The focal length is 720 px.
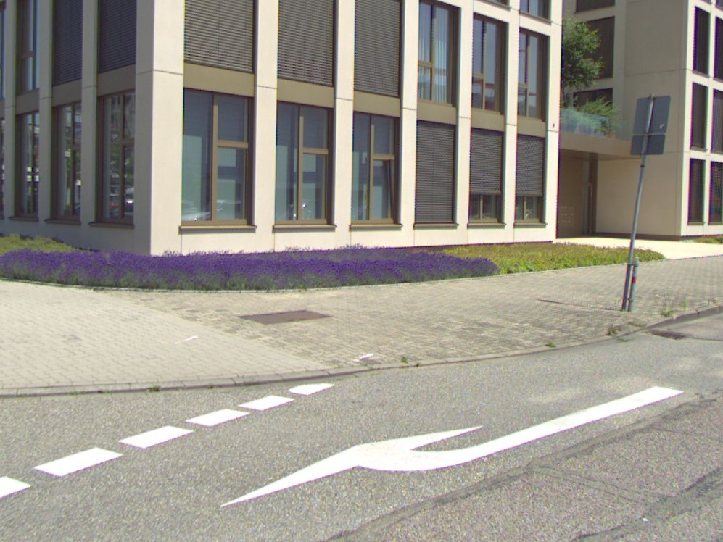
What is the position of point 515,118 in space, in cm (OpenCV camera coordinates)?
(512, -497, 2487)

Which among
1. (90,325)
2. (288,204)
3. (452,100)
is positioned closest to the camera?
(90,325)

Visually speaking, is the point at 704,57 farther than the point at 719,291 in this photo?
Yes

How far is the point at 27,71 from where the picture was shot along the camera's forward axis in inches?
802

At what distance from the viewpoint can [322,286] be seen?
13082 millimetres

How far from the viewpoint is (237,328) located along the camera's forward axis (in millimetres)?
8985

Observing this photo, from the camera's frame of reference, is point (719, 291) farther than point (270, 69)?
No

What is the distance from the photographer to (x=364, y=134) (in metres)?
20.3

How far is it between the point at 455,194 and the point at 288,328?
14.5 meters

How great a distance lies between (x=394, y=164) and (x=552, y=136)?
833 centimetres

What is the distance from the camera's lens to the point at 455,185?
75.0 ft

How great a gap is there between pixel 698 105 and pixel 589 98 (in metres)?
5.08

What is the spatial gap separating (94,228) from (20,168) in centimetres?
577

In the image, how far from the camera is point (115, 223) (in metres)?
16.0

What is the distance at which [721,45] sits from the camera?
38658 millimetres

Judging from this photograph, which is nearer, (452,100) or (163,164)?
(163,164)

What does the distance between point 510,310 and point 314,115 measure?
8.92 metres

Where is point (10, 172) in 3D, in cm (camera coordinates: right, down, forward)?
(-1050, -279, 2033)

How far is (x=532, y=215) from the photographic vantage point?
88.9 ft

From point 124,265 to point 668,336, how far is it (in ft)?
27.4

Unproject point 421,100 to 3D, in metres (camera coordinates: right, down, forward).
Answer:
(1.74, -4.83, 21.31)

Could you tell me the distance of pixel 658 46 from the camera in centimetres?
3627

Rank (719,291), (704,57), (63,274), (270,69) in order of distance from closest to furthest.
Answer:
(63,274) → (719,291) → (270,69) → (704,57)
